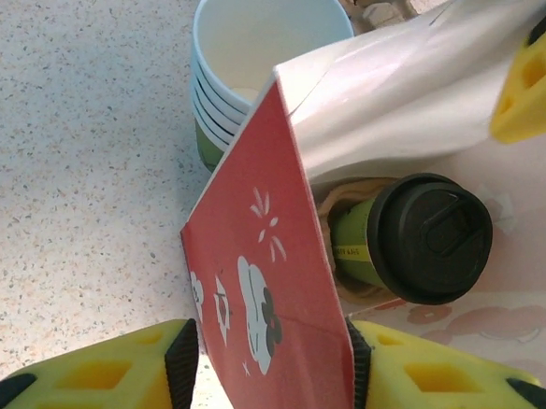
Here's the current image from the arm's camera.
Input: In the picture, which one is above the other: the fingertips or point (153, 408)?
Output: The fingertips.
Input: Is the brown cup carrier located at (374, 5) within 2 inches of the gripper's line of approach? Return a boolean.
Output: False
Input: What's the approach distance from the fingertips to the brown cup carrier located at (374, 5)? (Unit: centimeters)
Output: 28.3 centimeters.
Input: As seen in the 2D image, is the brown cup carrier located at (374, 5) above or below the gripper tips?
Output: Above.
